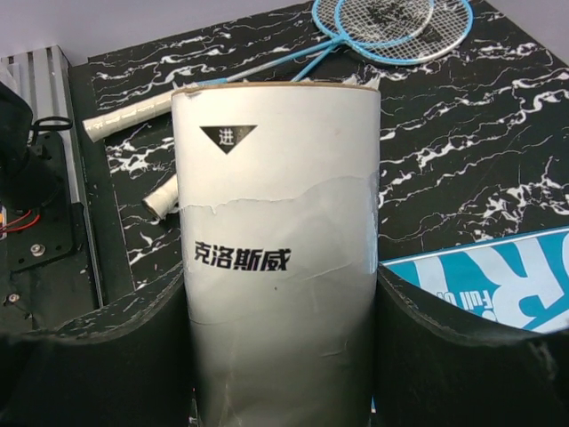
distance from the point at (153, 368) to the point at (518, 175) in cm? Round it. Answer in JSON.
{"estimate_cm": 49}
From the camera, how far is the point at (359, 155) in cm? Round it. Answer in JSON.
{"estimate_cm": 8}
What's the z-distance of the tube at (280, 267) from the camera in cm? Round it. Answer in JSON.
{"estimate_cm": 8}
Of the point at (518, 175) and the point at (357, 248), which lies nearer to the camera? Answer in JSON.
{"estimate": "point at (357, 248)"}
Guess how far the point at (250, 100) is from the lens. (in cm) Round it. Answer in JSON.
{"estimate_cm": 7}
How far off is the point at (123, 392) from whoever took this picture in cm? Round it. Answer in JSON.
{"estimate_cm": 7}
